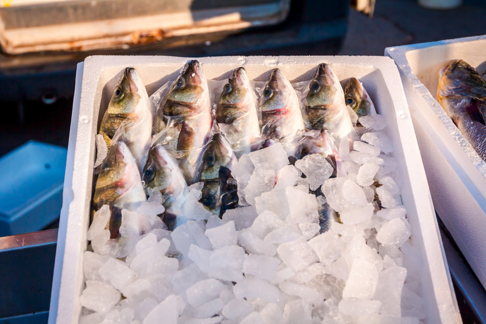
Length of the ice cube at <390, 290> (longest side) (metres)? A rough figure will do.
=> 0.05 metres
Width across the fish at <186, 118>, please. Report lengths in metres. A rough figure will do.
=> 0.07 metres
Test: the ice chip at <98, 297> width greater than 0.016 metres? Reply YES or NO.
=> YES
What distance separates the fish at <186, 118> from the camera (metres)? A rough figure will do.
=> 0.52 metres
